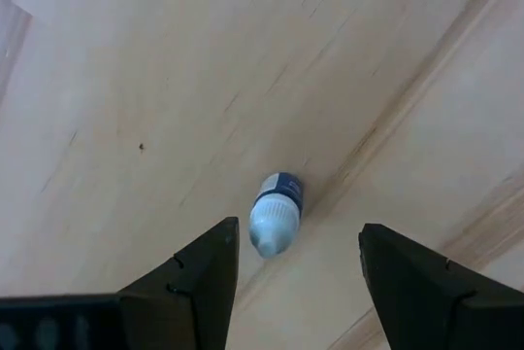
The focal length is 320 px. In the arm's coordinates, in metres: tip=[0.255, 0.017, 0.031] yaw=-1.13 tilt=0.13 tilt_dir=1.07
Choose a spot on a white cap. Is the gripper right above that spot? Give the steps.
White cap: at (277, 211)
Spot straight below the gripper: (303, 206)
Offset right in the image ≈ -0.009 m
Offset up in the image ≈ 0.010 m
Image right, in the arm's axes = (cos(yaw), sin(yaw)) = (cos(-1.13), sin(-1.13)) = (0.427, -0.904)
Image up, in the arm's axes = (-sin(yaw), cos(yaw)) = (0.904, 0.427)
Move = offset right × image right + offset up × image up = -0.009 × (0.427, -0.904) + 0.010 × (0.904, 0.427) = (0.005, 0.012) m
Target = tip + move = (0.255, 0.017) + (0.005, 0.012) = (0.260, 0.029) m
Length of the move = √(0.005² + 0.012²) = 0.013 m
Lined up (within 0.02 m)? 0.013 < 0.02, so yes
